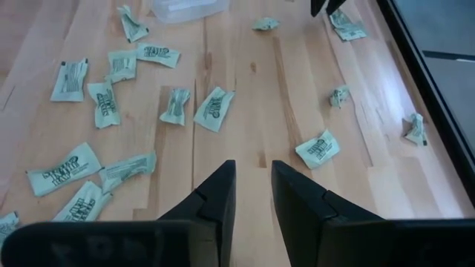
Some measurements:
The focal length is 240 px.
Q1. closest to cam between the pale green paper sweetener packet at (x=317, y=150) and the pale green Stevia packet at (x=116, y=173)?
A1. the pale green Stevia packet

Q2. 2 cm of clearance, enough for the pale green paper sweetener packet at (x=317, y=150)? (yes/no)
A2. no

Q3. how far apart the pale green paper sweetener packet at (x=317, y=150) and the pale green Stevia packet at (x=116, y=173)
Measure in cm.
A3. ~23.6 cm

